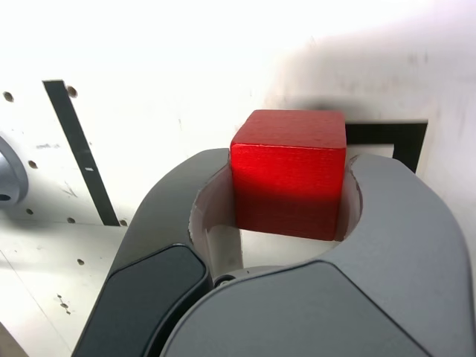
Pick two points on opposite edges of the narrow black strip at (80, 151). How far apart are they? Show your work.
True size ≈ 14.7 cm
Opposite edges: (53, 81), (109, 224)
Size in the image = √((109 − 53)² + (224 − 81)²) = 154 px
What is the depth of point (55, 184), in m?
0.291
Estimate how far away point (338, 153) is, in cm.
9.7
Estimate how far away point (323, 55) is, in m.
0.185
